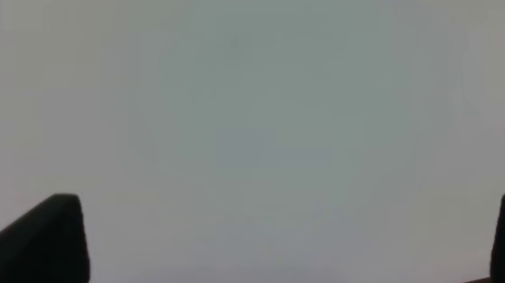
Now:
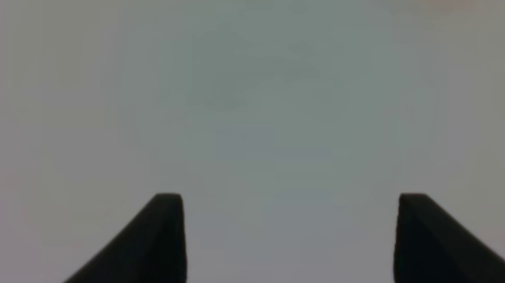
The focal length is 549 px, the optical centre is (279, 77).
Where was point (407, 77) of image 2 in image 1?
[424, 42]
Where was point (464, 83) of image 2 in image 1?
[480, 52]
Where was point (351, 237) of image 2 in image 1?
[355, 193]
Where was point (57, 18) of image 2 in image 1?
out of view
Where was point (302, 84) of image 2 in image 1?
[317, 40]
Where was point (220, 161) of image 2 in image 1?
[231, 109]
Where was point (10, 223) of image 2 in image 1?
[23, 152]
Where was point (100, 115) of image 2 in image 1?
[115, 54]
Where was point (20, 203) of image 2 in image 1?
[34, 134]
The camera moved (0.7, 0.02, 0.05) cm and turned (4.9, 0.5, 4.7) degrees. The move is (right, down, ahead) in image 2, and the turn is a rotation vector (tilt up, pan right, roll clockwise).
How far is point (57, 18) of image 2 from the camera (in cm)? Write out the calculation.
Match in image 1: out of view, so can't triangulate
Depth by eye ≈ 44.6 cm
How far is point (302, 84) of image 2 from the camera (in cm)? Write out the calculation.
Match in image 1: (317, 40)
Lens distortion: small
Corrected for the turn = (317, 40) rotated by (-4.9, -0.5, -4.7) degrees = (311, 84)
Parallax in x = 311 − 302 = 9 px, too small to triangulate
Depth by eye ≈ 40.0 cm
